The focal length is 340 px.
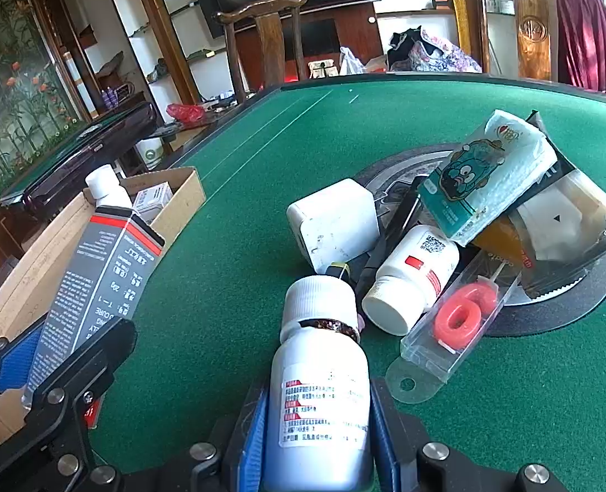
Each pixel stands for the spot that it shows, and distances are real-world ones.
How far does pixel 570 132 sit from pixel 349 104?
0.33m

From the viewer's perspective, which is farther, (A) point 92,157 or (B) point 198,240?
(A) point 92,157

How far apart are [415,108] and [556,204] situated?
34.1 cm

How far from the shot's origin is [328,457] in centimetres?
7.7

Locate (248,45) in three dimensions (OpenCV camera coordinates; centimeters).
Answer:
(-42.8, -156.5, 229.5)

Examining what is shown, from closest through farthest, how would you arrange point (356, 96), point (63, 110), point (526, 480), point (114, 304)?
point (526, 480), point (114, 304), point (356, 96), point (63, 110)

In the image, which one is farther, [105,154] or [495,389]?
[105,154]

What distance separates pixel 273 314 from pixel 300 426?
0.13 metres

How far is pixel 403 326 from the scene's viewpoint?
15.9cm

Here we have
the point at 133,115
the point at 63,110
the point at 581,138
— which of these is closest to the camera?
the point at 581,138

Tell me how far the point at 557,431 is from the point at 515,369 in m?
0.04

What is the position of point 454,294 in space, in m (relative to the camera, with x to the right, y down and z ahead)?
(0.081, 0.024, 0.169)

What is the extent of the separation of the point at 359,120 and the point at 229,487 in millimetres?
440

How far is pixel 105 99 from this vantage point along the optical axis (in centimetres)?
274.3

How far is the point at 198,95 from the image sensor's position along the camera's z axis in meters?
2.71

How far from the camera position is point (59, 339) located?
0.343 feet

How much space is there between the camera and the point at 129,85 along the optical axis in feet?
9.43

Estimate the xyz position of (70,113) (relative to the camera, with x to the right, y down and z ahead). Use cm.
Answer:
(-219.6, -135.7, 253.6)

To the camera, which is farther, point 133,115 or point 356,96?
point 133,115

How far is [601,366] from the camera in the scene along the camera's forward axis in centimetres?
11.9

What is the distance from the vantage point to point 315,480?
7.4cm

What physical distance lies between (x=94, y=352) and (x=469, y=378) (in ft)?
0.54

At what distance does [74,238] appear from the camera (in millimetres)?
375
